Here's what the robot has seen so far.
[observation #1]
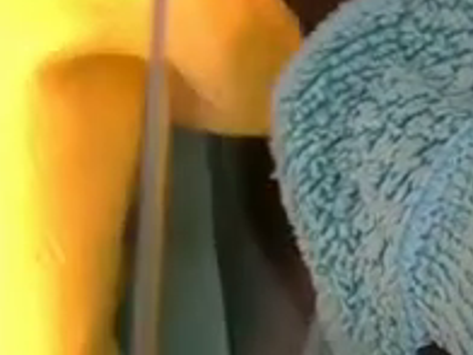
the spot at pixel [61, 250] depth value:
6 inches
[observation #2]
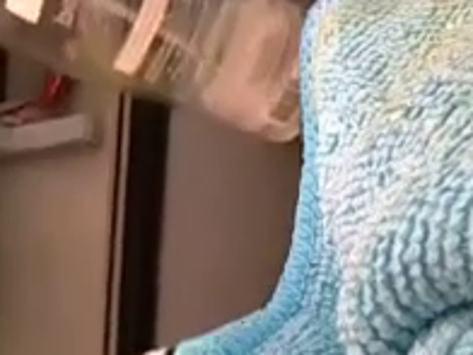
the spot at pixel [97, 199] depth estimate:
84 inches
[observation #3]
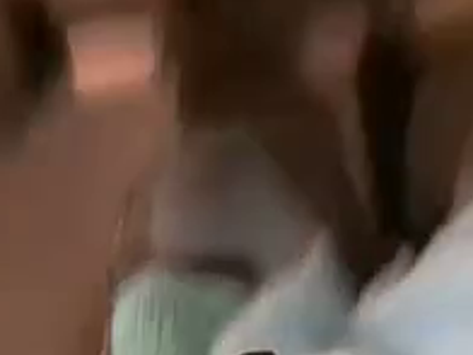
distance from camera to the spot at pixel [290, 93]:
6 inches
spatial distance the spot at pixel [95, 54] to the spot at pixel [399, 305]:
3 inches
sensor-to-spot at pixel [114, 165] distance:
13 inches
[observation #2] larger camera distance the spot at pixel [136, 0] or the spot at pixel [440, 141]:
the spot at pixel [136, 0]
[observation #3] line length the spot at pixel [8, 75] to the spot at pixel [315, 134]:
2 inches
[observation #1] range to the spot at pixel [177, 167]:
8 inches
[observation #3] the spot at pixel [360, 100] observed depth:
6 inches
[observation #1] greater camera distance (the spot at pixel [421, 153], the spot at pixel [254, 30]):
the spot at pixel [254, 30]
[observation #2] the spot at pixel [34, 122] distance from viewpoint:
92 inches
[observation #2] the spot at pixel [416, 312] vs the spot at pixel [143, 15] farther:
the spot at pixel [143, 15]
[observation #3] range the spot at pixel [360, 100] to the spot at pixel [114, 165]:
7 inches
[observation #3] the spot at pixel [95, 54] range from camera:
6 inches
